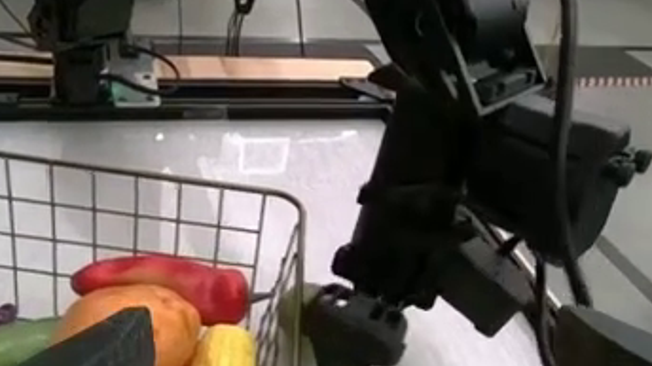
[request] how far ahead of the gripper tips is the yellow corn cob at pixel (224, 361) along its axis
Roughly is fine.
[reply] roughly 21 centimeters
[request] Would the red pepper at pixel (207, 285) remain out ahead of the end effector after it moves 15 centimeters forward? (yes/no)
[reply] yes
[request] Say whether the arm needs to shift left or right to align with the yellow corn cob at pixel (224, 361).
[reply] left
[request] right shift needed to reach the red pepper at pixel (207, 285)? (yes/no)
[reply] no
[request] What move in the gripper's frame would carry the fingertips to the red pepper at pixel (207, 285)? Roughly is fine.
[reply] 7 centimeters left; 11 centimeters down; 25 centimeters forward
